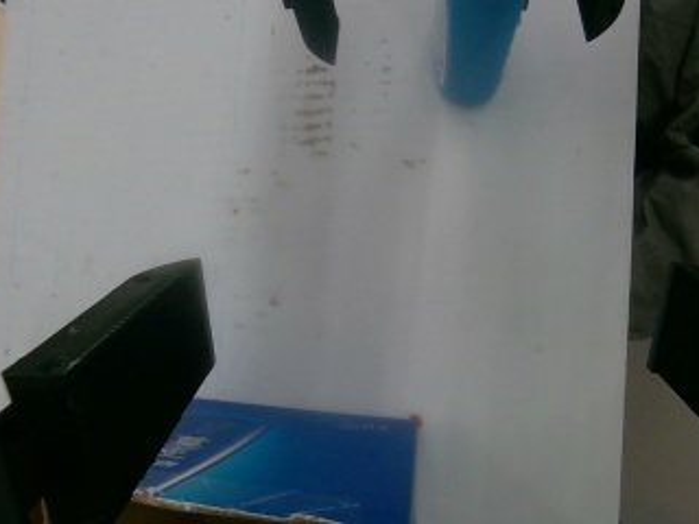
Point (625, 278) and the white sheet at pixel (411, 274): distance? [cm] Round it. The Euclidean distance from point (625, 278) to the white sheet at pixel (411, 274) measures 15 centimeters.
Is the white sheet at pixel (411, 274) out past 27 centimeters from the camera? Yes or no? yes
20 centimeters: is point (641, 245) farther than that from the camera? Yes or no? yes
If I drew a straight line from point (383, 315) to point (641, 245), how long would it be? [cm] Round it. A string stretched from point (383, 315) to point (641, 245) would measure 26 centimeters.
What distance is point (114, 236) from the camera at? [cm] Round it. The distance from the camera to point (114, 236) is 39 centimeters.
